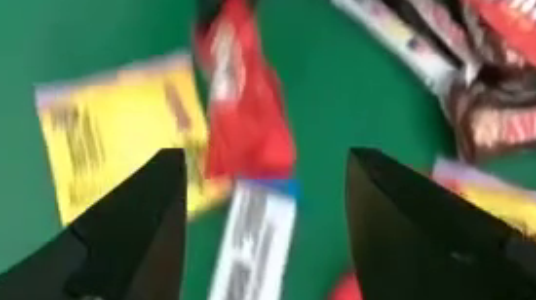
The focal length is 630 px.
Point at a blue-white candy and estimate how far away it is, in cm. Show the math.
Pixel: (236, 267)
Edges: (214, 273), (281, 286)
Span in the image = √((281 - 214)² + (286 - 273)²) = 68 px
Real span ≈ 3.0 cm
Distance = focal length × real span / span in the image = 630 × 3.0 / 68 = 27.8 cm
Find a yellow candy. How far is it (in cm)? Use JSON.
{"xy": [117, 133], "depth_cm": 29.3}
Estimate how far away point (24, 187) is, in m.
0.284
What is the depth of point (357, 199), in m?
0.095
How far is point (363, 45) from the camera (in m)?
0.343
